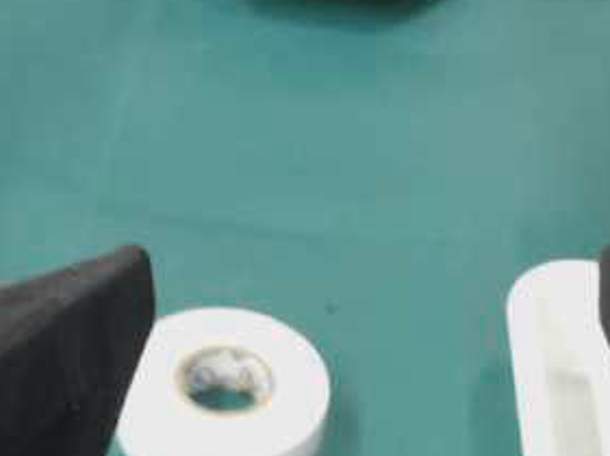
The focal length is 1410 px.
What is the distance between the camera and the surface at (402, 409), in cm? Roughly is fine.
The surface at (402, 409) has a depth from the camera of 50 cm.
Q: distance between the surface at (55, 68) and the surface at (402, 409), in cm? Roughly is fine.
The segment joining the surface at (55, 68) and the surface at (402, 409) has a length of 25 cm.
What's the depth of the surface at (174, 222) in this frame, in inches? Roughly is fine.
Seen from the camera, the surface at (174, 222) lies at a depth of 22 in.
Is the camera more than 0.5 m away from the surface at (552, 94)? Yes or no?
Yes
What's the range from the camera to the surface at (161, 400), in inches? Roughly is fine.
The distance from the camera to the surface at (161, 400) is 18 in.
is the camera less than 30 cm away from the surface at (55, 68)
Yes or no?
No
